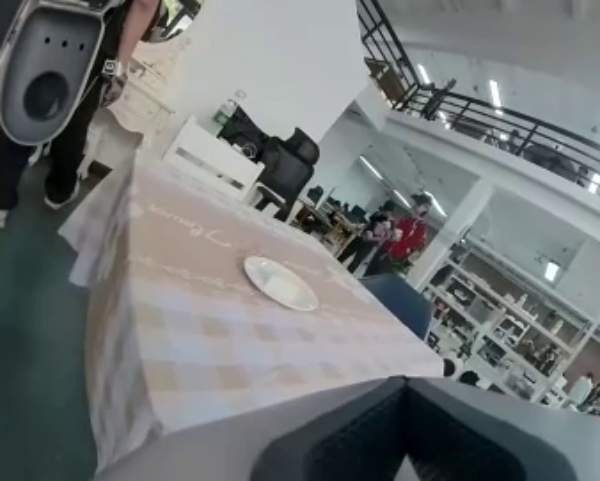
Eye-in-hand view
Operator: How far away from the viewer does the surface at (281, 80) sit? Tell me briefly.
Robot: Approximately 2.09 m.
Operator: How much farther than the plate at (279, 283) is the surface at (448, 27) from the camera? Tell me briefly. Not visible? Then just say unknown.
Robot: About 3.36 m.
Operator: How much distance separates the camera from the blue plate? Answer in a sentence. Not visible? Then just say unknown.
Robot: unknown
Operator: Which of these two is further from the camera: the surface at (331, 338), the surface at (261, 61)? Answer in a sentence.
Robot: That's the surface at (261, 61).
